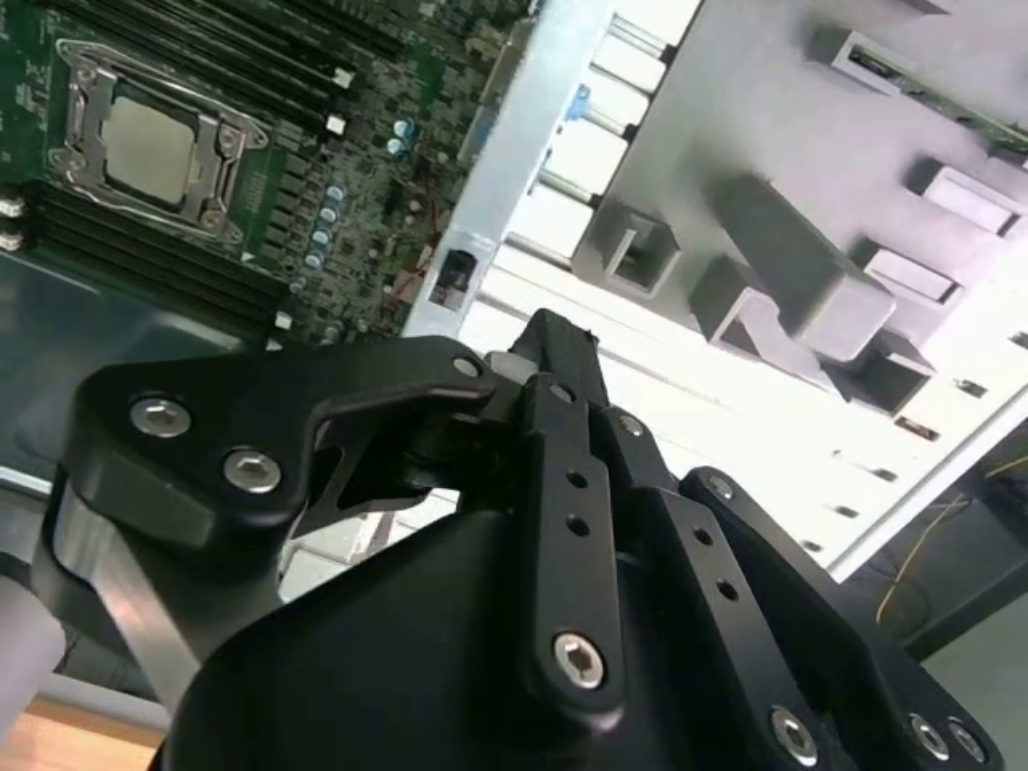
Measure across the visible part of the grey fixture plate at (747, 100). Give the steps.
Real size: about 19.7 cm
Opposite edges: (622, 164), (1009, 164)
Size in pixels = 1009 - 622 = 387 px
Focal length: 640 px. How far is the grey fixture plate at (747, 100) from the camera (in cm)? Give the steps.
Depth = focal length * real size / size in pixels = 640 * 19.7 / 387 = 32.6 cm
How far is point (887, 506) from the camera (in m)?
0.458
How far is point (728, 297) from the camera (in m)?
0.337
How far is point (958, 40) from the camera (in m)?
0.294
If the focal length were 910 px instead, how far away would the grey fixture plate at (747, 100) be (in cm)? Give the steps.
Depth = focal length * real size / size in pixels = 910 * 19.7 / 387 = 46.3 cm
